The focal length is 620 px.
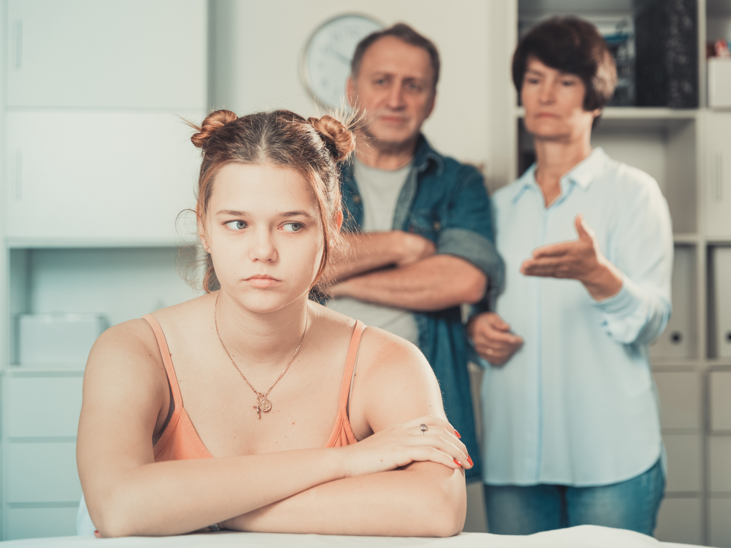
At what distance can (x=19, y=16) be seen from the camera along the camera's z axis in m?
2.23

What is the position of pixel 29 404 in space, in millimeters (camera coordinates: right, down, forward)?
(-1191, 462, 2197)

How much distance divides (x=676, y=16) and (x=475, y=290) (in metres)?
1.45

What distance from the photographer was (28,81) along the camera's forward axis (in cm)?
223

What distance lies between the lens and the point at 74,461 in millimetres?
2191

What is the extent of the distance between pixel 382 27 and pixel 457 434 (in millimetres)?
2098

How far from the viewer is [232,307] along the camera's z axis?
0.98 meters

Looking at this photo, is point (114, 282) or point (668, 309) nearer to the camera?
point (668, 309)

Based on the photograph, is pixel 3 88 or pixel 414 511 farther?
pixel 3 88

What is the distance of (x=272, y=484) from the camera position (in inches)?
30.2

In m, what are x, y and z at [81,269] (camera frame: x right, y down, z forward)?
(-1.19, -0.02, 2.60)

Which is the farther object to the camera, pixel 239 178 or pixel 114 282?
pixel 114 282

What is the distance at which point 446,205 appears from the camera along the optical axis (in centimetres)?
156

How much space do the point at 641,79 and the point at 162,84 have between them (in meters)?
1.83

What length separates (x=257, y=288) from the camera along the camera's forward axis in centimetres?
86

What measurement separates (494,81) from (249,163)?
1835 mm

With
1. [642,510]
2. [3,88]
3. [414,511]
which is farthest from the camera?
[3,88]

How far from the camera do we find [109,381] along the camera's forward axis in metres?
0.85

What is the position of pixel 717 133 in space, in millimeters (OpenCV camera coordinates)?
(1285, -512, 2230)

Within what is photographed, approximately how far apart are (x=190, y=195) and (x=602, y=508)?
1.70 m

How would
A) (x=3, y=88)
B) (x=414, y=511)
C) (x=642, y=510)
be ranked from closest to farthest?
(x=414, y=511) < (x=642, y=510) < (x=3, y=88)

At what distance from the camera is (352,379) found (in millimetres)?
1023

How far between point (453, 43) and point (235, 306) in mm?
2007
